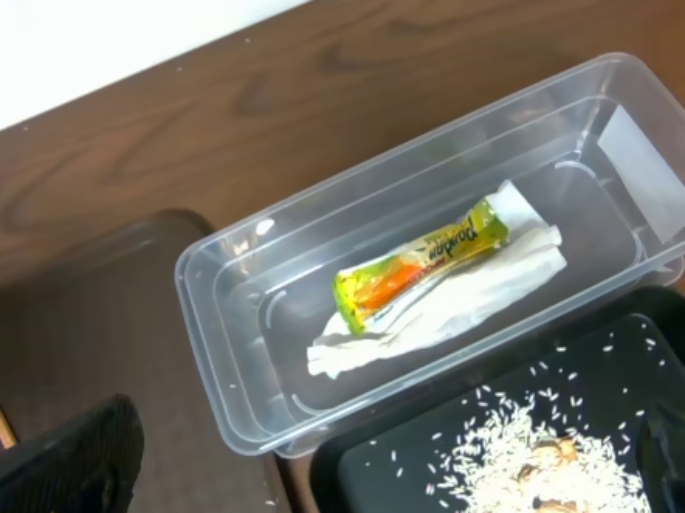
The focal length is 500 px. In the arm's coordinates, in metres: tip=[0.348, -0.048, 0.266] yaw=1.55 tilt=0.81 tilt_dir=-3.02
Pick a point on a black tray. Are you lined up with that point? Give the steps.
Black tray: pixel (375, 502)
Spot straight below the gripper: (441, 452)
Error right in the picture ≈ -0.045 m
Error up in the picture ≈ -0.033 m
Picture right, in the arm's axes = (cos(yaw), sin(yaw)) = (cos(1.55), sin(1.55)) = (0.021, 1.000)
Picture up, in the arm's axes = (-sin(yaw), cos(yaw)) = (-1.000, 0.021)
Move = error right × picture right + error up × picture up = -0.045 × (0.021, 1.000) + (-0.033) × (-1.000, 0.021) = (0.032, -0.046) m
Target = tip + move = (0.348, -0.048) + (0.032, -0.046) = (0.380, -0.094) m
Length of the move = √(0.032² + (-0.046)²) = 0.056 m
Lined up (within 0.02 m)? 0.056 ≥ 0.02, so no
